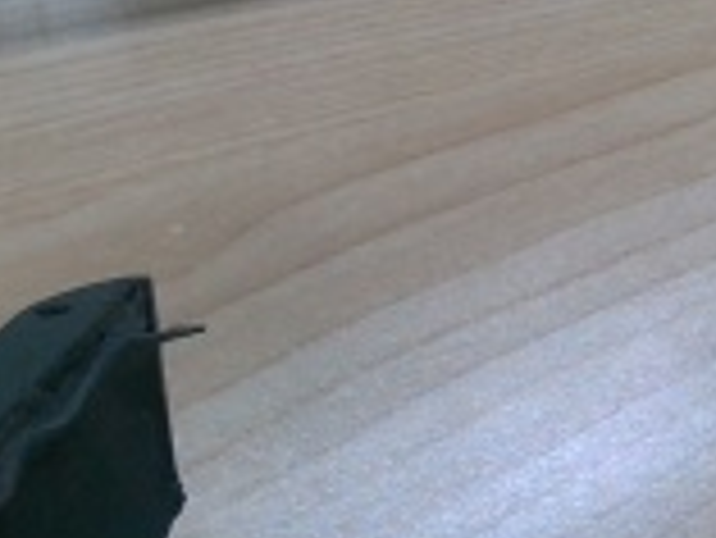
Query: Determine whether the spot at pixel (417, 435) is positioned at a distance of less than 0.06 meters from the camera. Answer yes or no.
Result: no
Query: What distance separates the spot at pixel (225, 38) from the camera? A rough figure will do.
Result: about 0.18 meters
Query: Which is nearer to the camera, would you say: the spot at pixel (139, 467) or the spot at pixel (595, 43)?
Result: the spot at pixel (139, 467)
